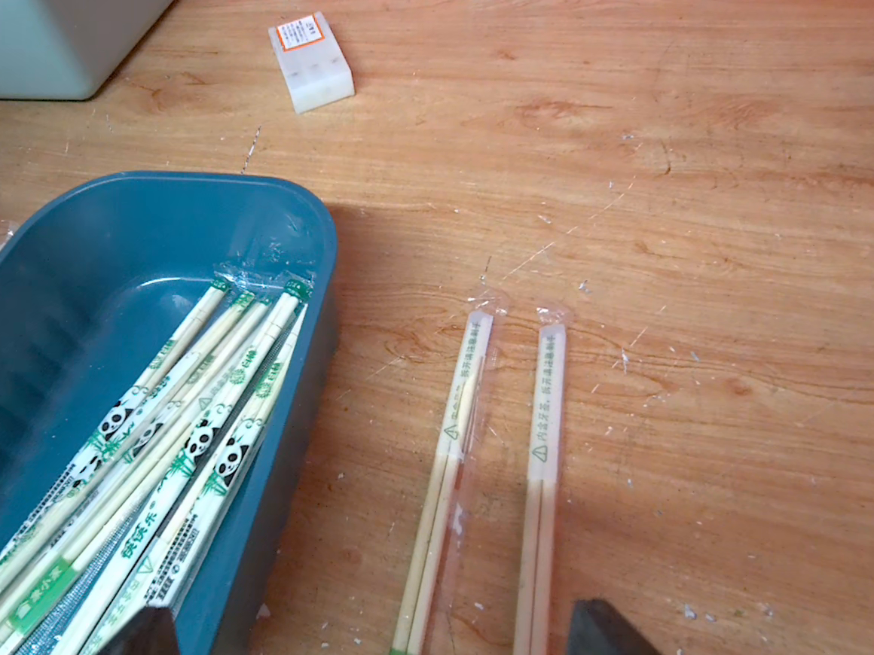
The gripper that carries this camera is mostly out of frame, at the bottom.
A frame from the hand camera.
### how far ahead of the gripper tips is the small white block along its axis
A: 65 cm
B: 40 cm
B

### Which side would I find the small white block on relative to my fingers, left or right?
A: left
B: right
A

